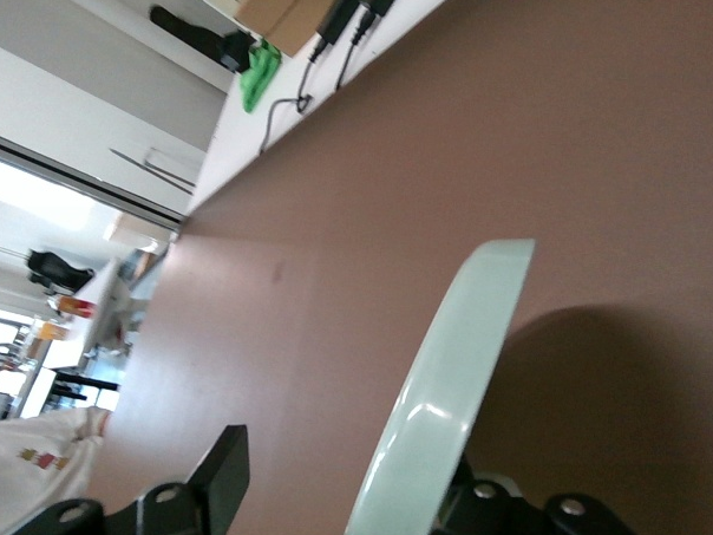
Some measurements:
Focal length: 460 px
[request] I'd like the distance from the camera to the plate at (457, 361).
[reply] 13.5 cm
[request] what depth is pixel (594, 491) at
[reply] 20.3 cm
[request] How distant is pixel (340, 437) from the plate at (457, 361)?
[reply] 26.3 cm
[request] From where the camera stands, is pixel (609, 310) or pixel (468, 40) closer?
[reply] pixel (609, 310)
[request] is pixel (340, 437) more distant from the lens than pixel (146, 338)
Write 1 for yes and 0 for no.
[reply] 0
[request] I need to know which of pixel (510, 463) and pixel (470, 334) is farther from the camera.
[reply] pixel (510, 463)
[request] Could you work out the distance between pixel (468, 40) and pixel (609, 310)?
[reply] 31.3 cm
[request] How far is pixel (510, 463) to pixel (470, 334)?
[reply] 14.1 cm
